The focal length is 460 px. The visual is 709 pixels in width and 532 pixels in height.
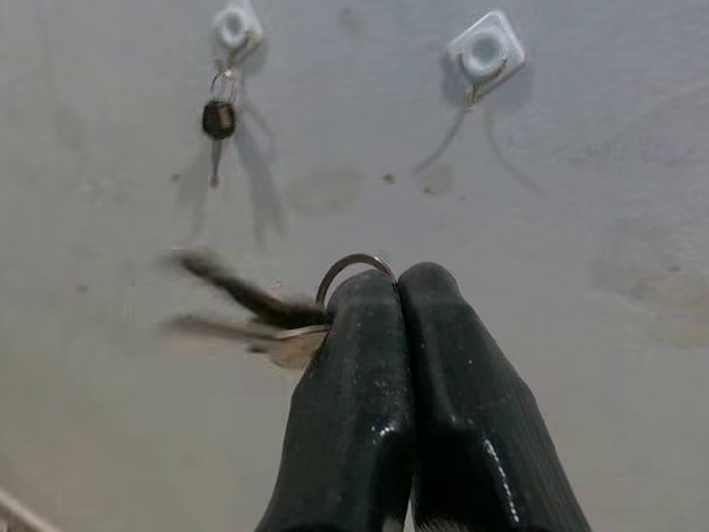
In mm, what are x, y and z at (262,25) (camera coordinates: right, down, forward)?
(-84, -218, 416)

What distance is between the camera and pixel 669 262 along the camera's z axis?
1.087 ft

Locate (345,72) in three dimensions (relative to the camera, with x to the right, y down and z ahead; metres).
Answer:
(-0.008, -0.166, 0.396)

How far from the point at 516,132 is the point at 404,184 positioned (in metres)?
0.10

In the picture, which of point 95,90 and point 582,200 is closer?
point 582,200

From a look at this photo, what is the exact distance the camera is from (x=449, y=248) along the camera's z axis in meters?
0.40

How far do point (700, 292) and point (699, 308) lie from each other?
1.2 cm

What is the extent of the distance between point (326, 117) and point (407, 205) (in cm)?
10.9

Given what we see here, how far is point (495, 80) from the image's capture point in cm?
34.5

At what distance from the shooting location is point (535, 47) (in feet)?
1.08

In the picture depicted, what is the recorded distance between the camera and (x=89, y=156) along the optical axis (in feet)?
1.86

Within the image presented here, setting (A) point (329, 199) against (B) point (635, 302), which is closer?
(B) point (635, 302)

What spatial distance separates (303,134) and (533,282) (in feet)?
0.79

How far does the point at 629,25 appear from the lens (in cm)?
30.4

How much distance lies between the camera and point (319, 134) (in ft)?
1.39

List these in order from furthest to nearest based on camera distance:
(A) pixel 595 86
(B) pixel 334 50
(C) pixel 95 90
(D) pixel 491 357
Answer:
(C) pixel 95 90 → (B) pixel 334 50 → (A) pixel 595 86 → (D) pixel 491 357

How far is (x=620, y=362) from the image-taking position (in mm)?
364

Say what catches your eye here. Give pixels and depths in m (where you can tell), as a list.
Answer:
- ring (351,268)
- keyed hook (234,26): 0.421 m
- bare hook (487,49): 0.338 m
